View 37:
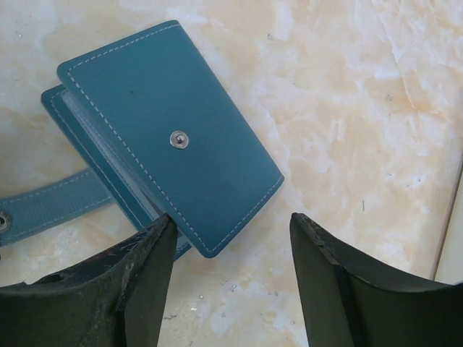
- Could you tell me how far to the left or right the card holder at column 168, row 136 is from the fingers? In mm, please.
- 30 mm left
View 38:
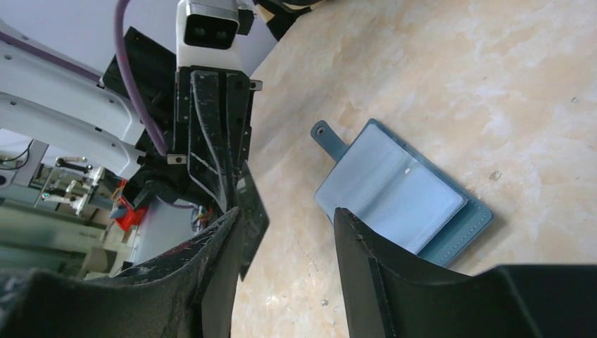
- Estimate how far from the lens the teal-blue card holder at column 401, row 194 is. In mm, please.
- approximately 241 mm
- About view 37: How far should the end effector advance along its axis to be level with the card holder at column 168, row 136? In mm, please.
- approximately 25 mm
